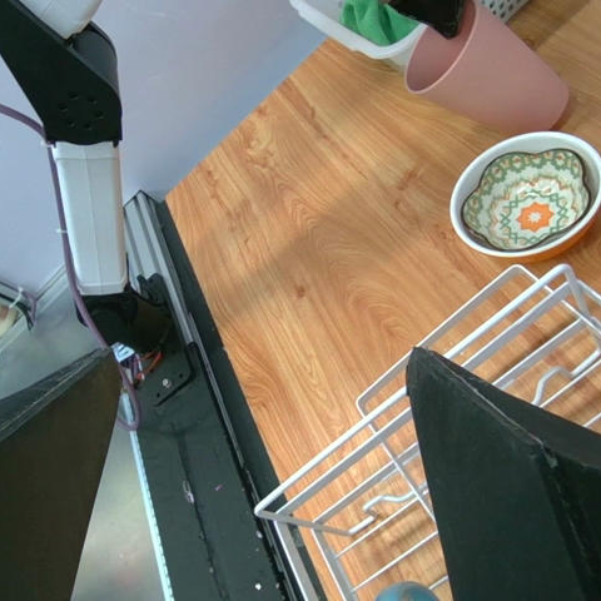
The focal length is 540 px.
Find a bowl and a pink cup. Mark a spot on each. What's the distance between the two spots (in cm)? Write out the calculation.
Bowl: at (531, 187), depth: about 47.0 cm
Pink cup: at (480, 74), depth: about 44.1 cm
Difference in the image plane: about 10.4 cm
Depth difference = 47.0 - 44.1 = 2.9 cm
Straight-line distance = sqrt(difference in the image plane^2 + depth difference^2) = sqrt(10.4^2 + 2.9^2) = 10.8 cm
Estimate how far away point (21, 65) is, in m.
0.381
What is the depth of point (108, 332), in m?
0.634
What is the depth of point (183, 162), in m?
0.905
